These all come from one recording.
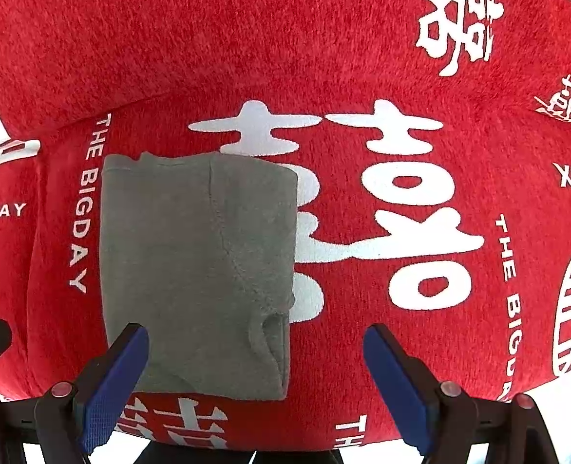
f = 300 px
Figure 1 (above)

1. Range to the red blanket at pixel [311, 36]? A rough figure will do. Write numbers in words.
twenty-nine centimetres
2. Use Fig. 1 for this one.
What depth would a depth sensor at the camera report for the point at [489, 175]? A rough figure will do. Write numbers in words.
thirty-eight centimetres
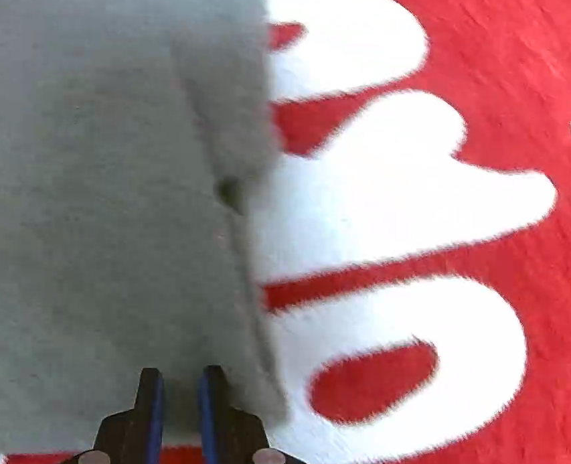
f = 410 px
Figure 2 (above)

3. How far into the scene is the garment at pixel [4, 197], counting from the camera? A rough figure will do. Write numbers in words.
fifteen centimetres
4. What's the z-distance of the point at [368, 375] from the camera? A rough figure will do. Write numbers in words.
fourteen centimetres
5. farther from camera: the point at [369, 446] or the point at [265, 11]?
the point at [265, 11]
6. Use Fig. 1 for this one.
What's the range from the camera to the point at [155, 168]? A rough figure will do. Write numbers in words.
thirty-three centimetres
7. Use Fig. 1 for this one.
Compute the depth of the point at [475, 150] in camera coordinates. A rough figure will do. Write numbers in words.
thirty-nine centimetres
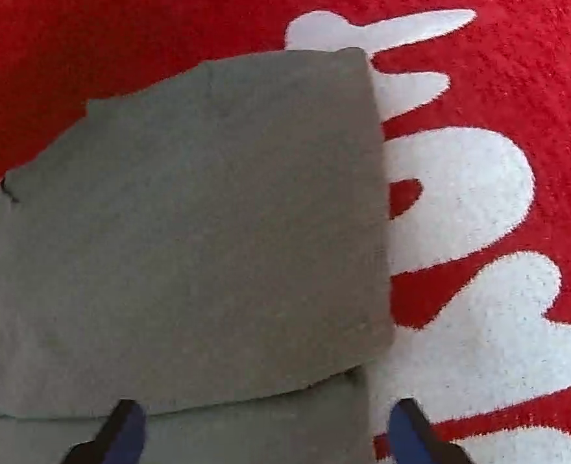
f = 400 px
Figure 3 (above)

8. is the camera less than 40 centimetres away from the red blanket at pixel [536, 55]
yep
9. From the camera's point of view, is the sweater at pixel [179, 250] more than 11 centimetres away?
yep
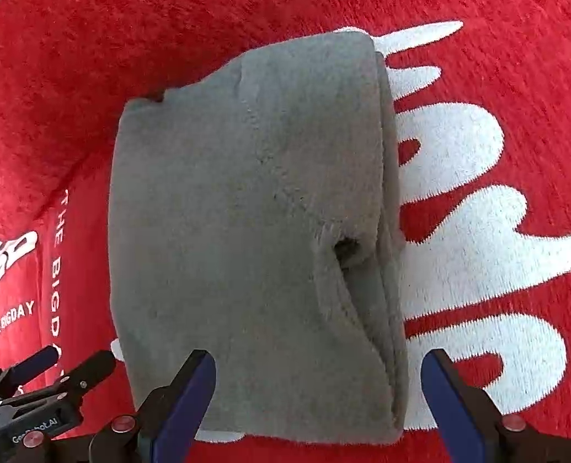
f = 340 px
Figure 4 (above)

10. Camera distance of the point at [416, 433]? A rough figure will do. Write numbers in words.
fifteen centimetres
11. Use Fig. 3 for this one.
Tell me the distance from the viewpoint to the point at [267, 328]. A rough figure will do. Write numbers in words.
seventeen centimetres
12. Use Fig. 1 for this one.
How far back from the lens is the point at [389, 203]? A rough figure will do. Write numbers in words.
thirty-five centimetres
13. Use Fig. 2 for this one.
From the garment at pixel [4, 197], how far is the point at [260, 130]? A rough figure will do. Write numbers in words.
eleven centimetres
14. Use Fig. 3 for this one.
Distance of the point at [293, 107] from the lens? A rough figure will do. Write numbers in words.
twenty centimetres
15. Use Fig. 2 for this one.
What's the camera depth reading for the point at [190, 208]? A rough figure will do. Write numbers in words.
fifteen centimetres
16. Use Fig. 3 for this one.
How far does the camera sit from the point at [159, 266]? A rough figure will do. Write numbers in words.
twenty centimetres
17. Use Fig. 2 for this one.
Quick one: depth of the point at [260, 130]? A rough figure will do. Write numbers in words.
sixteen centimetres
